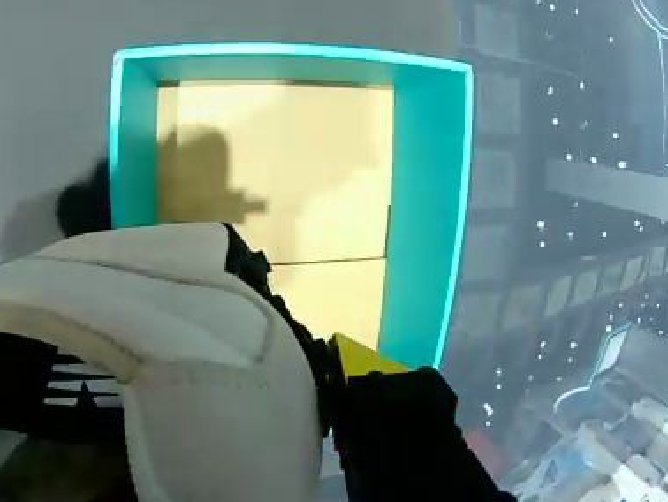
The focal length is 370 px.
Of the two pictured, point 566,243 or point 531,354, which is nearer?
point 566,243

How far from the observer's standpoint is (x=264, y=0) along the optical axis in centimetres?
34.5

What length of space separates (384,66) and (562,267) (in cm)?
51.6

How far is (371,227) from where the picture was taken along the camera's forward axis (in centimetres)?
45.3

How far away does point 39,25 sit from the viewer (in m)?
0.274

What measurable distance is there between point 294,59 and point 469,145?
0.169 metres

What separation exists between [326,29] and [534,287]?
52.0 centimetres

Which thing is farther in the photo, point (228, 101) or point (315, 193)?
point (315, 193)

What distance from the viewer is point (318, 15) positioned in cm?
36.6

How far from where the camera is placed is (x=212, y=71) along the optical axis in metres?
0.305

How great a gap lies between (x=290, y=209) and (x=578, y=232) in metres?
0.522

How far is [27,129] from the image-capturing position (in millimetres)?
310

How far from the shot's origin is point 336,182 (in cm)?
42.6

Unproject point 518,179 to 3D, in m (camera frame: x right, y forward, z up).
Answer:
(0.278, 0.505, 0.098)

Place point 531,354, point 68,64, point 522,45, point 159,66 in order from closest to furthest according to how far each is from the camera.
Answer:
point 159,66, point 68,64, point 522,45, point 531,354

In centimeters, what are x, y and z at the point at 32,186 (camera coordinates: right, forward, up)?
(-35.3, 33.2, 6.4)

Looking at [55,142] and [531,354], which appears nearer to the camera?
[55,142]

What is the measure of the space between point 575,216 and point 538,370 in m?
0.318

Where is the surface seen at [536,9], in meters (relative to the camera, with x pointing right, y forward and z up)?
(0.328, 0.431, 0.358)

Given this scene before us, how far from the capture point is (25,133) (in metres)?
0.311

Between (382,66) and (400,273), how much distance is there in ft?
0.774

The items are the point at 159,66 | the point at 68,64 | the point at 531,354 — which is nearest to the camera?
the point at 159,66

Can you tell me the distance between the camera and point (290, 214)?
16.69 inches
